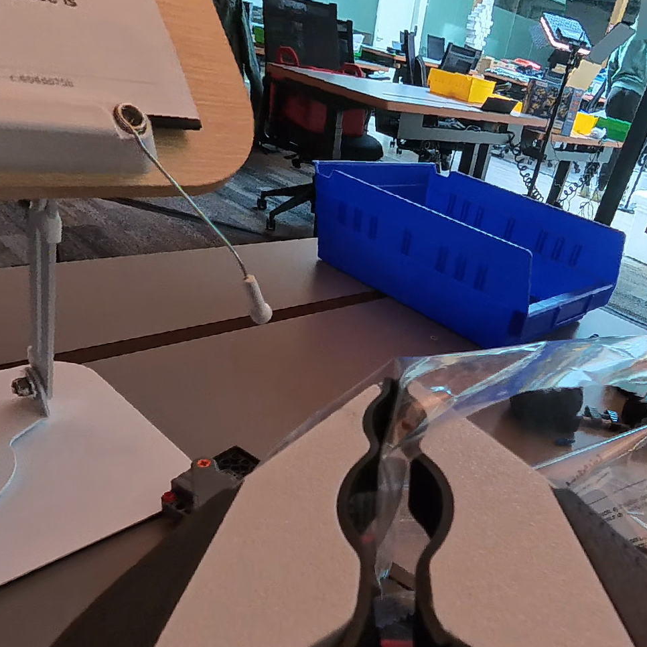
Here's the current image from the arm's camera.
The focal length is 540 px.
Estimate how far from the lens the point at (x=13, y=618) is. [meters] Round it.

Roughly 0.22 m.

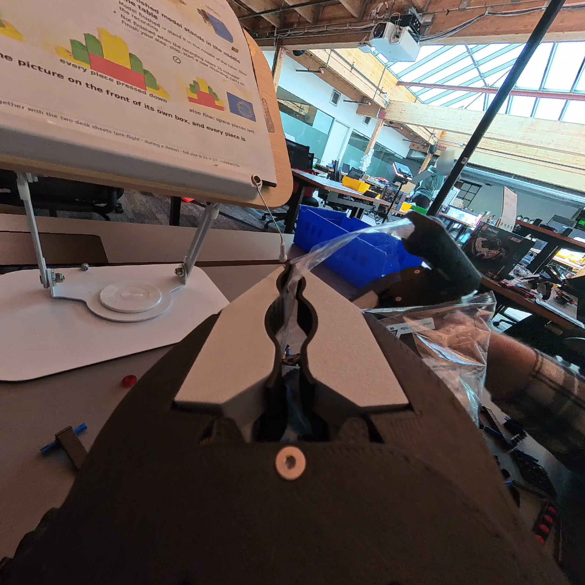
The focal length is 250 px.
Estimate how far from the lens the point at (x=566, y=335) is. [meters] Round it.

Roughly 1.19 m.

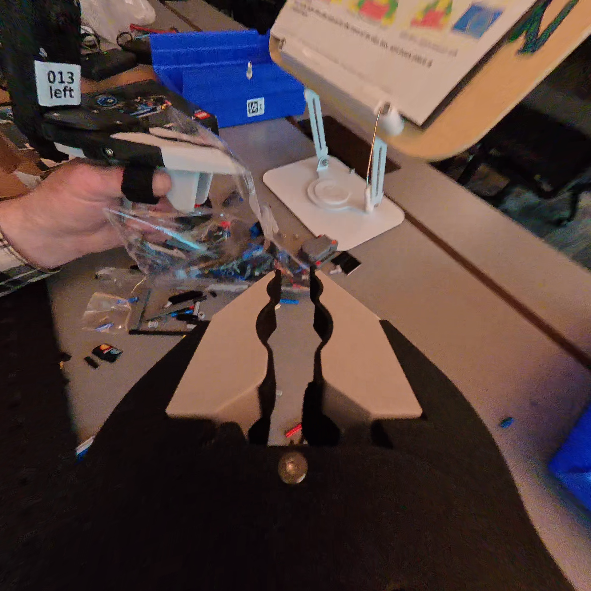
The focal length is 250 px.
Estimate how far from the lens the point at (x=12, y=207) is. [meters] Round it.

Roughly 0.22 m.

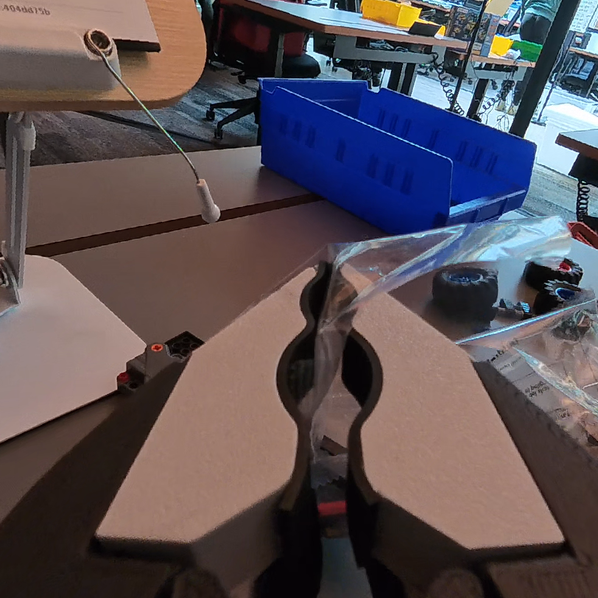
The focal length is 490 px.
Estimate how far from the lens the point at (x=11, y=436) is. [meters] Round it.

Roughly 0.25 m.

